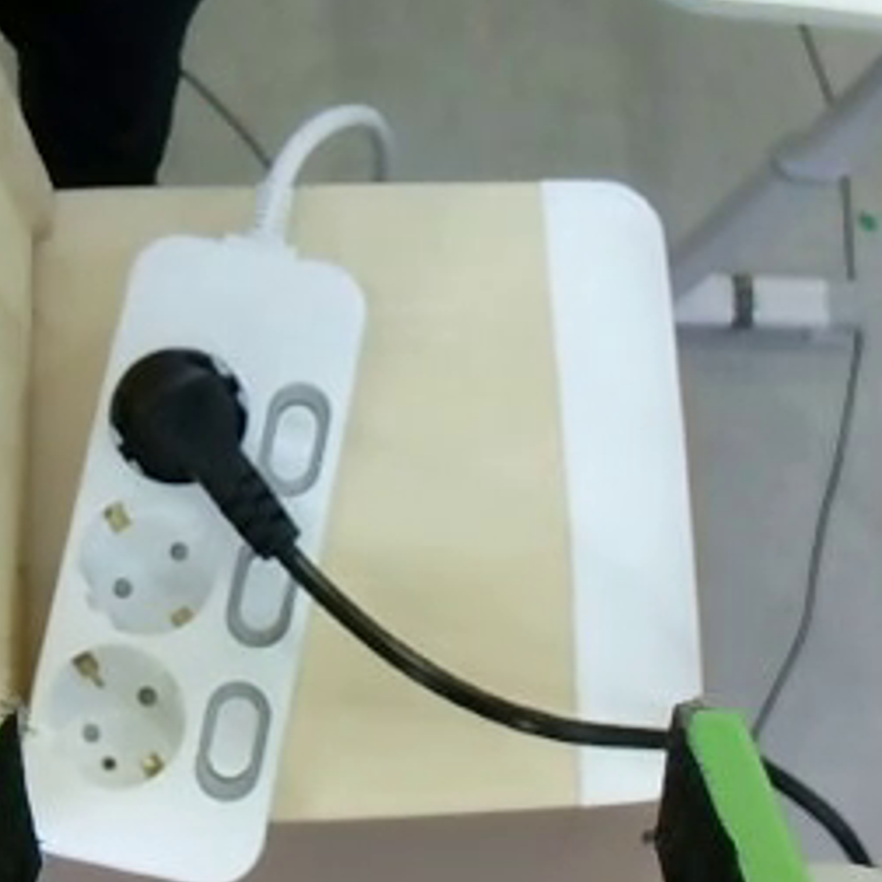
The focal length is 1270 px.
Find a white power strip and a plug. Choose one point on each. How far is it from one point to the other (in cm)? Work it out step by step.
White power strip: at (176, 631), depth ≈ 33.3 cm
Plug: at (176, 404), depth ≈ 31.9 cm
Difference in the image plane ≈ 6.1 cm
Depth difference = 33.3 - 31.9 = 1.4 cm
Distance = sqrt(difference in the image plane^2 + depth difference^2) = sqrt(6.1^2 + 1.4^2) = 6.3 cm
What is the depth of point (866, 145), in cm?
84.6
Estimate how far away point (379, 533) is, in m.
0.377
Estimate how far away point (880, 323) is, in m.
1.391
